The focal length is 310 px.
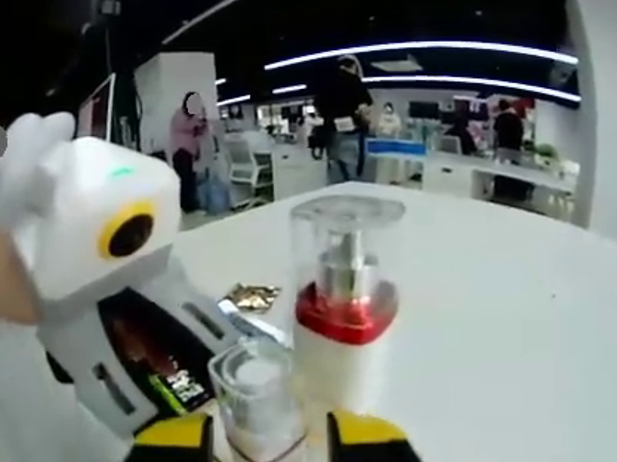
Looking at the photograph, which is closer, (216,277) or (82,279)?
(82,279)

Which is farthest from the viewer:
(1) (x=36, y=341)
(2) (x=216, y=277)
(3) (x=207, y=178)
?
(3) (x=207, y=178)

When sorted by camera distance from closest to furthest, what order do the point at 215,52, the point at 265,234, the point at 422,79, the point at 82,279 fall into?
the point at 82,279 < the point at 265,234 < the point at 215,52 < the point at 422,79

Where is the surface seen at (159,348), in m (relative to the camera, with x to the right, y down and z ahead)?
(-0.079, 0.062, 0.143)

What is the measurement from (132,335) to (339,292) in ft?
0.365

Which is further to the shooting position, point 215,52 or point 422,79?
point 422,79

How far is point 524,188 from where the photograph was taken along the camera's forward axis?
243.9cm

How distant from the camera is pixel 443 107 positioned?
485.9cm

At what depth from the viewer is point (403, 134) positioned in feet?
18.016

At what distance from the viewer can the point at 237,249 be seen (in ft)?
1.766

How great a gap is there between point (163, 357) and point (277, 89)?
5485 mm

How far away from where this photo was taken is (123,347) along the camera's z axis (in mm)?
132

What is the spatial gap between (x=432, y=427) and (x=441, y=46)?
519.4cm

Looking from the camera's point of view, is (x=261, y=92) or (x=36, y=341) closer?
(x=36, y=341)

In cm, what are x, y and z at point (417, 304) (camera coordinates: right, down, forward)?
(13.2, 8.3, 34.6)

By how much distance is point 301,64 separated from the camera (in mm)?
4811

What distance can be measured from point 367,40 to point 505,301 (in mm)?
5051

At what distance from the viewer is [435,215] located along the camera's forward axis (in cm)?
71.5

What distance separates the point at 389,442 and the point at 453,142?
4.274 m

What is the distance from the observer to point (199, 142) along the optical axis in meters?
3.507

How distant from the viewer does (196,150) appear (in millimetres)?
3506

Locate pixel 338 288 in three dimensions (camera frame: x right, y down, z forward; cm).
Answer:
(1.1, 2.1, 11.5)

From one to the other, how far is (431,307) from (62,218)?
0.359 meters
